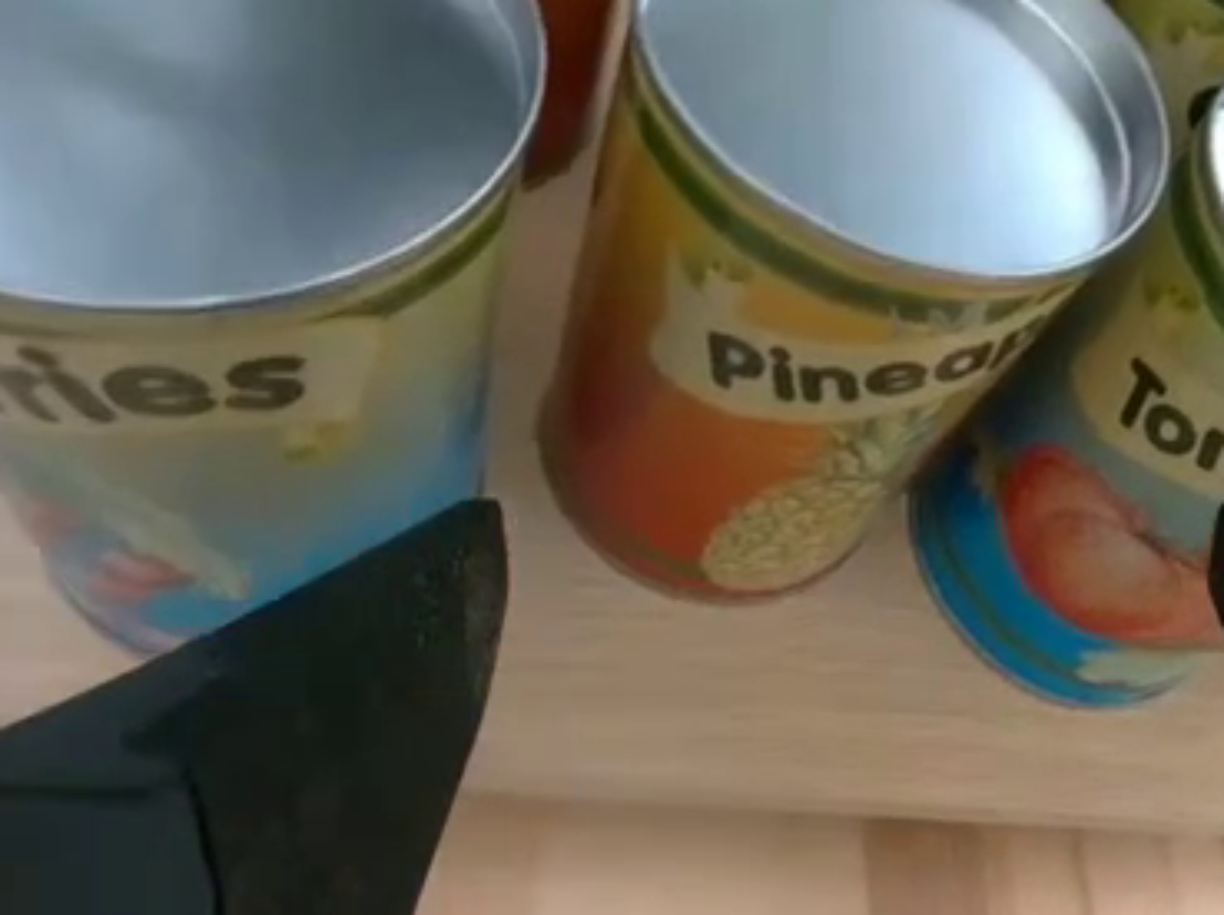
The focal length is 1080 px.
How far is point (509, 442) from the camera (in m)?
0.190
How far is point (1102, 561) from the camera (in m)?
0.161
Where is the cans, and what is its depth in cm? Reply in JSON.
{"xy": [850, 217], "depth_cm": 11.2}
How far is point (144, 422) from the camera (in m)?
0.096
